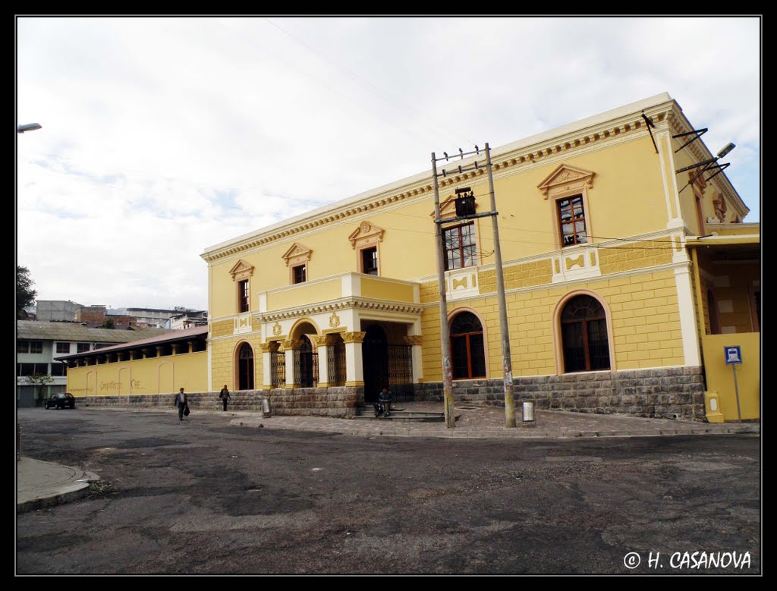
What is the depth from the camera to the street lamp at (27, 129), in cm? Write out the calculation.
Edge pixels: (17, 130), (41, 126)
Actual span parallel to the image plane: about 30.6 cm
Span in pixels = sqrt((41 - 17)^2 + (130 - 126)^2) = 24 px
Focal length: about 550 px
Distance from the camera = focal length * actual span / span in pixels = 550 * 30.6 / 24 = 701.2 cm
